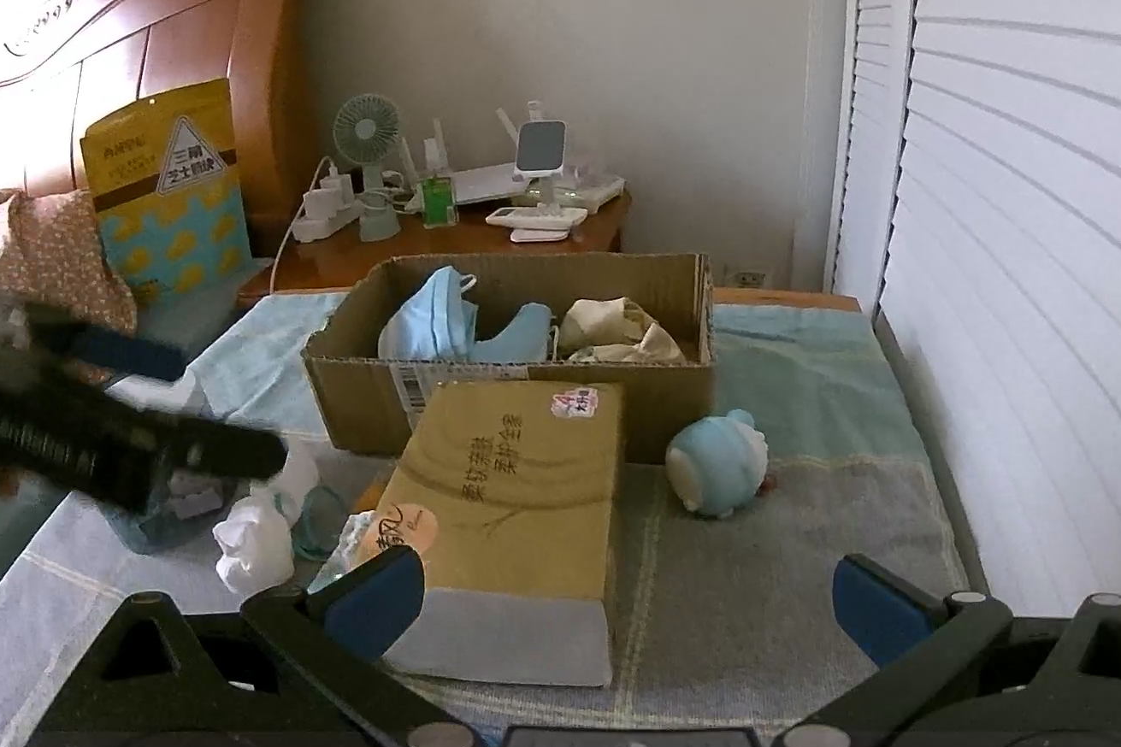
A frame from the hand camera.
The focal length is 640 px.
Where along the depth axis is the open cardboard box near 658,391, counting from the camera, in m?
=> about 0.313 m
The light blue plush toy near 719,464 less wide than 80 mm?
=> yes
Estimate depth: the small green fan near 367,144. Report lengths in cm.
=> about 79.2 cm
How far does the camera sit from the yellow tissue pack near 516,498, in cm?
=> about 23.9 cm
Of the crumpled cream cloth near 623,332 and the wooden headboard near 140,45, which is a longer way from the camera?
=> the wooden headboard
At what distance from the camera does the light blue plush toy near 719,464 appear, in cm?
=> about 29.0 cm
